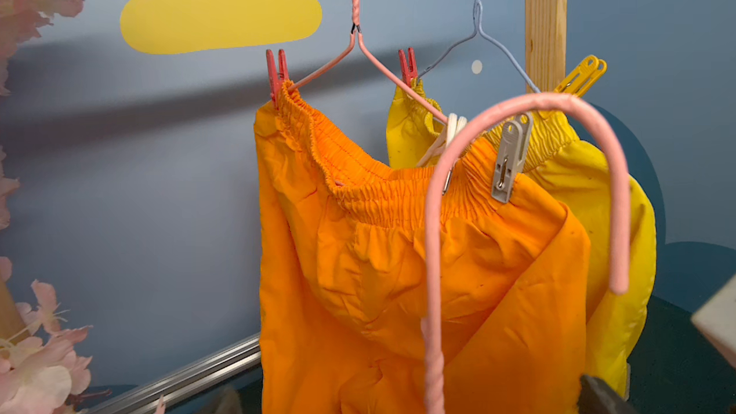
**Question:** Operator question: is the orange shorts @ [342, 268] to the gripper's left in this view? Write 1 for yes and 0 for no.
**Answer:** 1

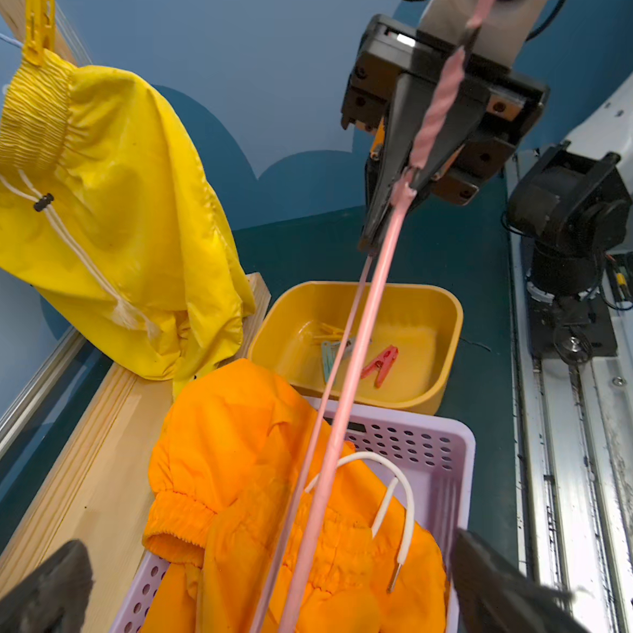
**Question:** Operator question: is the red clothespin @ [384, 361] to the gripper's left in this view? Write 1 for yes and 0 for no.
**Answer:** 0

